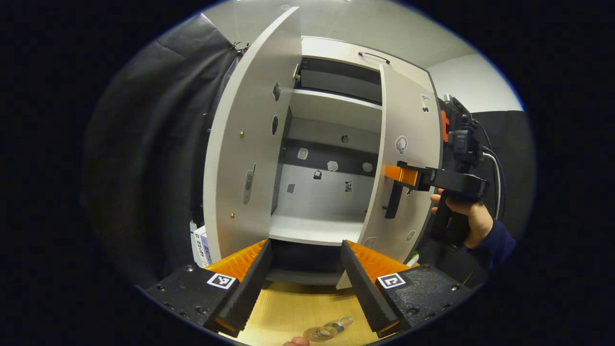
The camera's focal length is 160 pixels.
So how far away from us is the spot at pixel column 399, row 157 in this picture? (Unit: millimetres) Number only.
288
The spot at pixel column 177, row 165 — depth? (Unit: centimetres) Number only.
42.3
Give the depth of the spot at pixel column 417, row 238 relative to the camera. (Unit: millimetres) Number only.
336
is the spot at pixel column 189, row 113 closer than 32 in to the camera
yes
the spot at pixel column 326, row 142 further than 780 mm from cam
no
